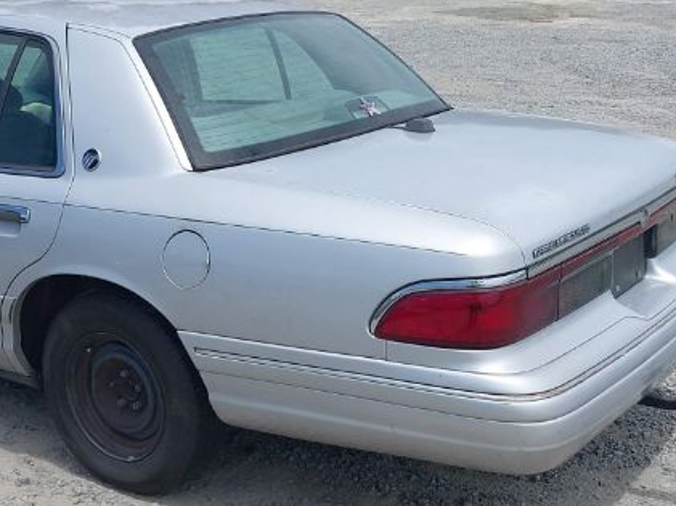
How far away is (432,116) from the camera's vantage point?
4782mm

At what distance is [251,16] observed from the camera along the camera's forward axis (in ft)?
15.4

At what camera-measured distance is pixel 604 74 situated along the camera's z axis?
15.8 metres

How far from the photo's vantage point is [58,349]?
409 centimetres

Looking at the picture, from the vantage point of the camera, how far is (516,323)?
3340 millimetres

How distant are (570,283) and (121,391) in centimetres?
155

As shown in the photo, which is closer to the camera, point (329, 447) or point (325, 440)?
point (325, 440)

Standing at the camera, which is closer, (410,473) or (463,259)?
(463,259)

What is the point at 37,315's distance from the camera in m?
4.19

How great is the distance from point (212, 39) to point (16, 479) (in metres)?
1.78

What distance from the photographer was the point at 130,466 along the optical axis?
4046mm

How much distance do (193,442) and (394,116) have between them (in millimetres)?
1518

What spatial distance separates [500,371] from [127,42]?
5.84 feet

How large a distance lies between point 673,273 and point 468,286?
120 cm

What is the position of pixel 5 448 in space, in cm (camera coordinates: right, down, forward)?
(-129, 76, 448)

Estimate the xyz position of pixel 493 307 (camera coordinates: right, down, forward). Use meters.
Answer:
(0.42, 0.15, 3.28)

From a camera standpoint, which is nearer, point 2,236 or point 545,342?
point 545,342

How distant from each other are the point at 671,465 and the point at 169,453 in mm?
1821

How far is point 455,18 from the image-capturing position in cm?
2682

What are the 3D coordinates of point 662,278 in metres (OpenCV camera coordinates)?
(1.08, 0.09, 4.11)

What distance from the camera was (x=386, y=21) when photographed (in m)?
26.5
